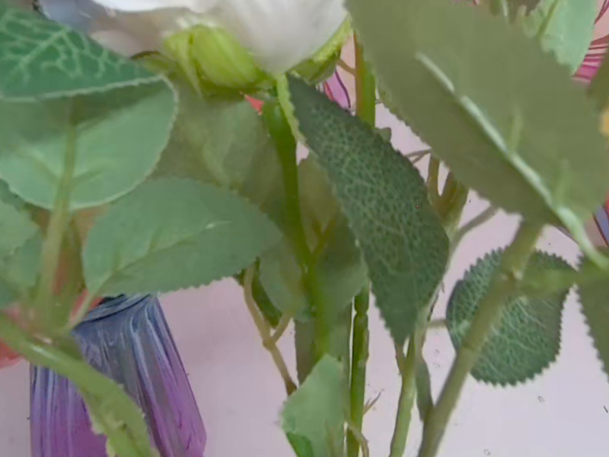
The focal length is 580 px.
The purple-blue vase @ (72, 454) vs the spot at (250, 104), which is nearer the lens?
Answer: The spot at (250, 104)
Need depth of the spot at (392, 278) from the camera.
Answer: 13.0 cm
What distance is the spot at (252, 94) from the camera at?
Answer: 14.2 cm
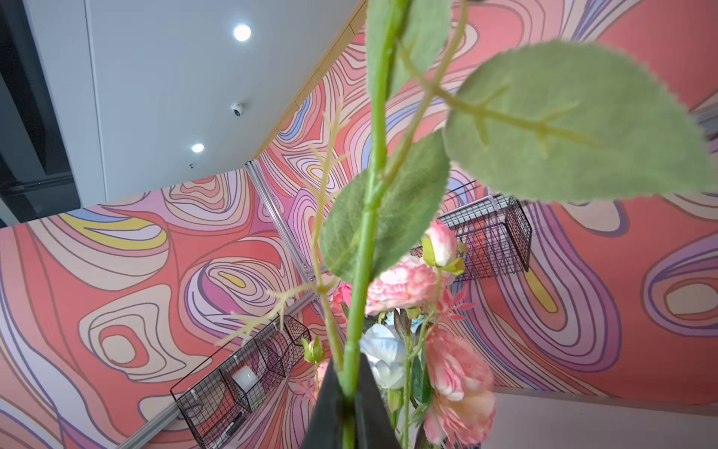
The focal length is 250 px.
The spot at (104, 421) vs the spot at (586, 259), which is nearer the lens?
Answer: The spot at (586, 259)
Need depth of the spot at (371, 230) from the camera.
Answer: 8.2 cm
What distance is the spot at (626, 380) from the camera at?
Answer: 51.4 cm
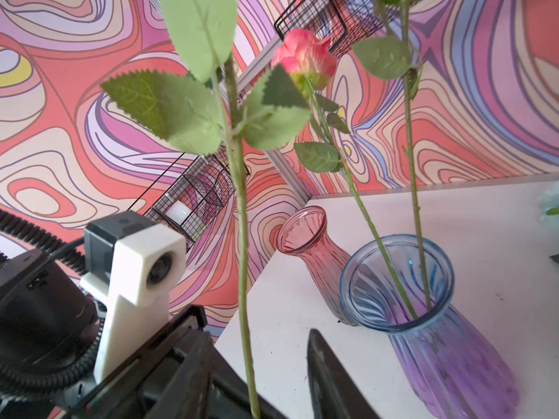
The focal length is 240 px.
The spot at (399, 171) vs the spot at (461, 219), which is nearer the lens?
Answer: The spot at (461, 219)
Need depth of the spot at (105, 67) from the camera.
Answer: 58.3 cm
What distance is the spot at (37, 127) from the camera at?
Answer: 50.2 cm
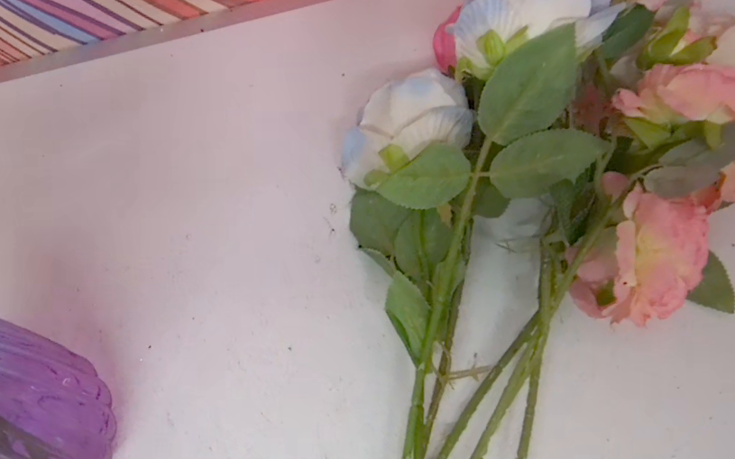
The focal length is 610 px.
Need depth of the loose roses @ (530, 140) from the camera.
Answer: 37.3 cm
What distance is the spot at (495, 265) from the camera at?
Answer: 41.1 cm
